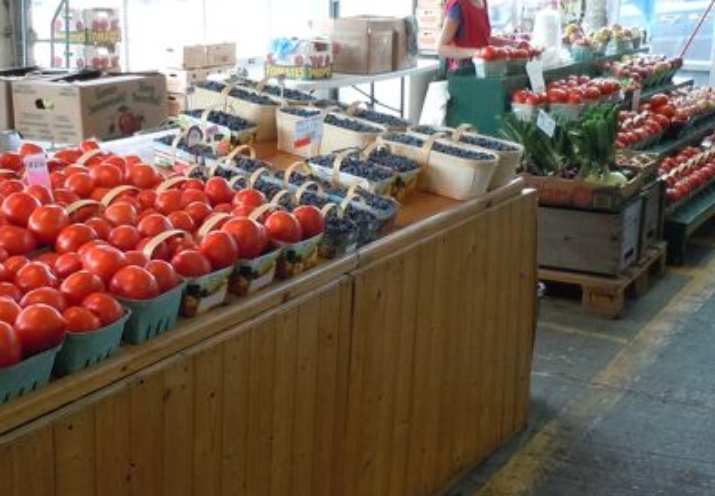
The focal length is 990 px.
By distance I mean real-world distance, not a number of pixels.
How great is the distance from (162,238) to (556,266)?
329cm

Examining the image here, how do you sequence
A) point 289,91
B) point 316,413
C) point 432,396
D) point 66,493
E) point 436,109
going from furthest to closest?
1. point 436,109
2. point 289,91
3. point 432,396
4. point 316,413
5. point 66,493

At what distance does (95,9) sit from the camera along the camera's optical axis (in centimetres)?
693

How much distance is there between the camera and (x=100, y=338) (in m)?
1.77

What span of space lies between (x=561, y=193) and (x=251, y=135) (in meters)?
2.01

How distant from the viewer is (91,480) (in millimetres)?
1808

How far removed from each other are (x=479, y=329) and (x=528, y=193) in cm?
54

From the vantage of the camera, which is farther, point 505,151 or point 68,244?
point 505,151

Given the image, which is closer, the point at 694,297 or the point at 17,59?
the point at 694,297

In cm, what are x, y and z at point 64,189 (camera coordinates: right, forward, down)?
(-75, 248, -15)

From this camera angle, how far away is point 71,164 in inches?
110

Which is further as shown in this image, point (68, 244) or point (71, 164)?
point (71, 164)

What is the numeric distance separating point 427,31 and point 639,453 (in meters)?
6.85

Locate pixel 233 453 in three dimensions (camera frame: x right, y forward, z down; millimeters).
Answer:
(-277, 2201, 455)

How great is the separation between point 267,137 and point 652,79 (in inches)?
192

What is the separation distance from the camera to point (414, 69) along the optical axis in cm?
763

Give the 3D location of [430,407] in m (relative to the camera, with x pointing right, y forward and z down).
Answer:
(0.22, 3.04, 0.48)

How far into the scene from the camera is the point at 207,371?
2061 millimetres

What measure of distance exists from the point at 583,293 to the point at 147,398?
343cm

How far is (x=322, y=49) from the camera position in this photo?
666 centimetres

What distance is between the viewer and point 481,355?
3.31 meters

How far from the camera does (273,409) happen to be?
7.58 ft

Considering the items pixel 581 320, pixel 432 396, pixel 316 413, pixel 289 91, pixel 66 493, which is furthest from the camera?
pixel 581 320
